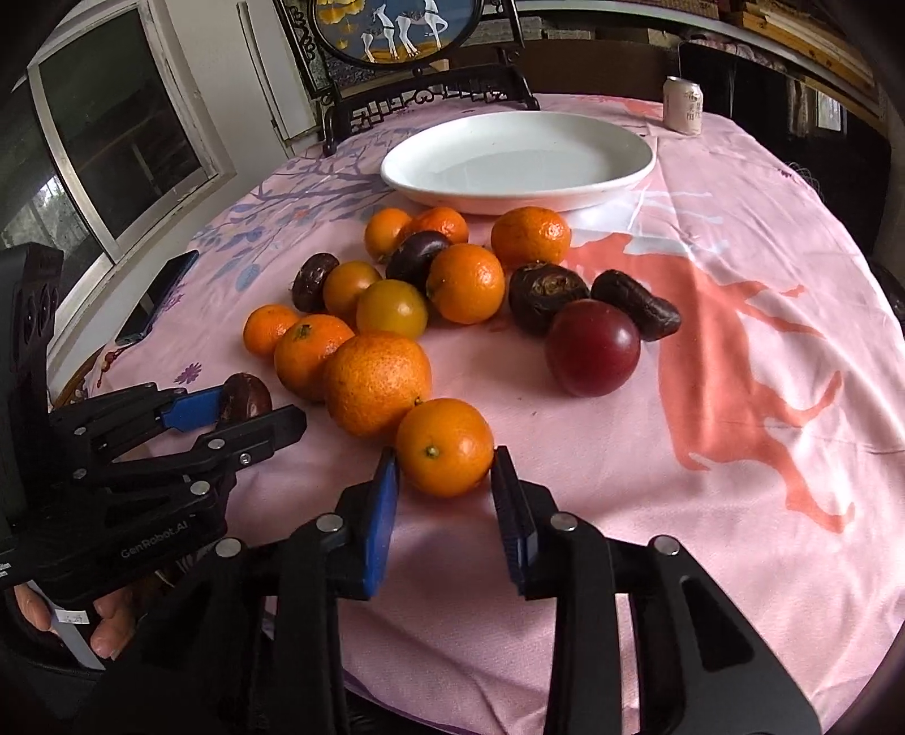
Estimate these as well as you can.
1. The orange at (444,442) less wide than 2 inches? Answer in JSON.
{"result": true}
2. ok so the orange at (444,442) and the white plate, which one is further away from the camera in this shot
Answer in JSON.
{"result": "white plate"}
